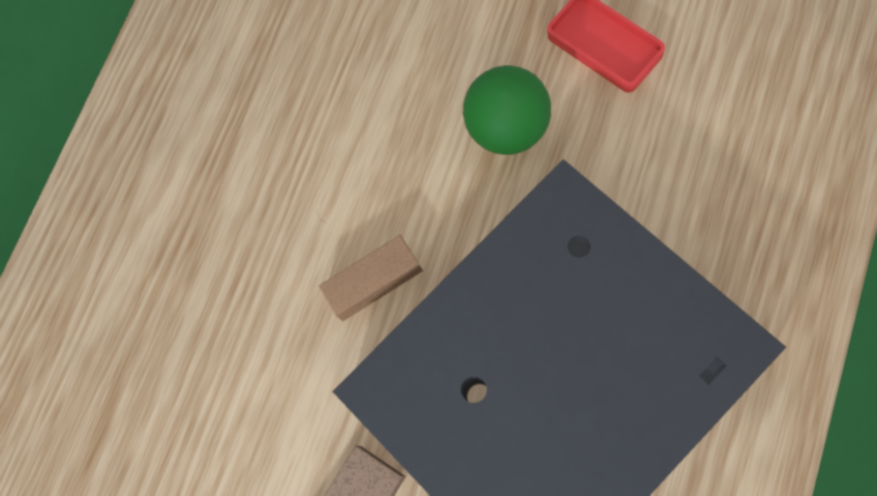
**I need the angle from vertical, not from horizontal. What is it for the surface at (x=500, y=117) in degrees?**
55 deg.

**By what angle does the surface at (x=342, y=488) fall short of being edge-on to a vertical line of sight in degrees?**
90 deg.

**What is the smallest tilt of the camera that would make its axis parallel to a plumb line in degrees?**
17 deg.

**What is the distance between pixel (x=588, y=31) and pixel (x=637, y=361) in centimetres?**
23.5 cm.

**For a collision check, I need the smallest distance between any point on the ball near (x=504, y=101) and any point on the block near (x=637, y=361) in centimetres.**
2.4 cm.

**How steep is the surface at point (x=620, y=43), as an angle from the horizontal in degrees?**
0 deg.

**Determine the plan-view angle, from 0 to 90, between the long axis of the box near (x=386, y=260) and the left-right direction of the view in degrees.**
31 deg.

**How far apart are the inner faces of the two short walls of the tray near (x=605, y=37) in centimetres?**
6.8 cm.

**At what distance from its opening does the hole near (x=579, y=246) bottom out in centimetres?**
0.5 cm.

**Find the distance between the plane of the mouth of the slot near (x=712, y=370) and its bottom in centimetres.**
0.4 cm.

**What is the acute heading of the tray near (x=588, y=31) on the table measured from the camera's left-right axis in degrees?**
41 deg.

